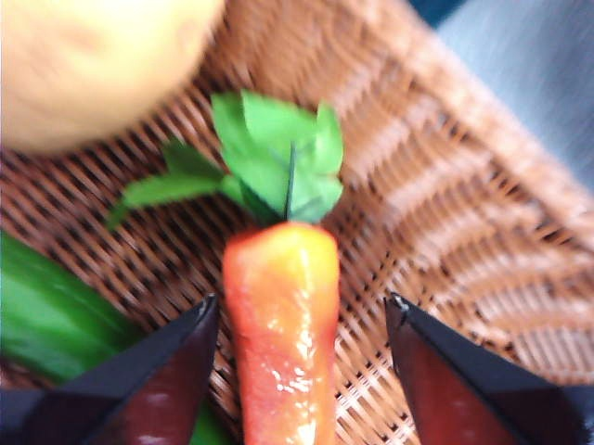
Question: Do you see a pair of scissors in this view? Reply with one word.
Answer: No

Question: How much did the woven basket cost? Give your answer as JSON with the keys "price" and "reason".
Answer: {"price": null, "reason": "The photo doesn't show what the basket cost, so I can't tell."}

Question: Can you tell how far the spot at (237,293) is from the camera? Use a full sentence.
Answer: From the viewpoint of this photo, the spot at (237,293) is 5.1 inches away.

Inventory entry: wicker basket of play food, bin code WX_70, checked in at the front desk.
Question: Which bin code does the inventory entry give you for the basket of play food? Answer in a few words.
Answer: Bin code WX_70

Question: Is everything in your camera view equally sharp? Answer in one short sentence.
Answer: No, parts of the view, such as the upper right corner, look blurry.

